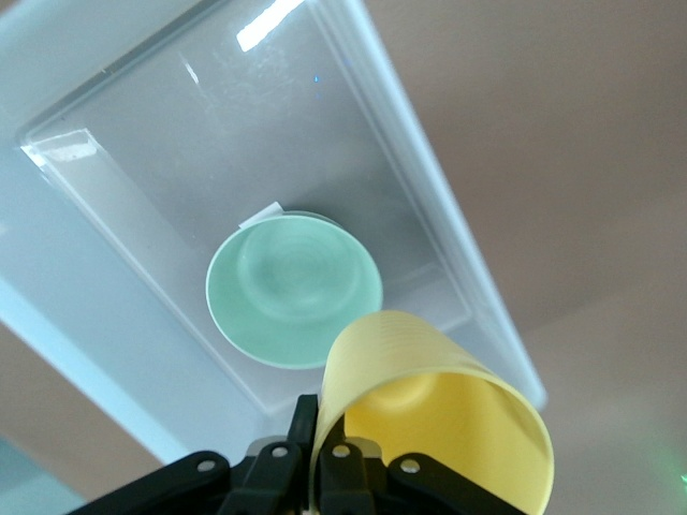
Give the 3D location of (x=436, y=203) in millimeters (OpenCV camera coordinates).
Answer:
(67, -44, 311)

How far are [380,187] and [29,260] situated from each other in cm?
24.1

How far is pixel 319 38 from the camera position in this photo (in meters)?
0.259

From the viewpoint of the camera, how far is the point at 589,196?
313 millimetres

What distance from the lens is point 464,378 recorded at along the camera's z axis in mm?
205

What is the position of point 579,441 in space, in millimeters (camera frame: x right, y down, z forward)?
(248, 191, 440)

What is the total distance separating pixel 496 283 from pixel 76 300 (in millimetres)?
318

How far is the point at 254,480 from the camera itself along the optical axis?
0.100 meters

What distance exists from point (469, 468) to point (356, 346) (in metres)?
0.074

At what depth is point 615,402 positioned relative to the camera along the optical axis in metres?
0.413

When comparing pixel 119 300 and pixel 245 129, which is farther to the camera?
pixel 119 300

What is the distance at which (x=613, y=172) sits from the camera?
1.002ft

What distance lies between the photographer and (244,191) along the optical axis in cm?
30.2

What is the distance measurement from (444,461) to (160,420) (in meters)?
0.226

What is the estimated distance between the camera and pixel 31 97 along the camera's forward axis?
0.868ft

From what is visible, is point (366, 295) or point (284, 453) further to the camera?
point (366, 295)

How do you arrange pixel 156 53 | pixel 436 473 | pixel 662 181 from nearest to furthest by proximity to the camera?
1. pixel 436 473
2. pixel 156 53
3. pixel 662 181

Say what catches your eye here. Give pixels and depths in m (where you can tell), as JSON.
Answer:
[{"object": "cup", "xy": [429, 420], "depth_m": 0.209}, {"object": "bowl", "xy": [323, 435], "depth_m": 0.128}, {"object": "clear bin", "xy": [141, 311]}]
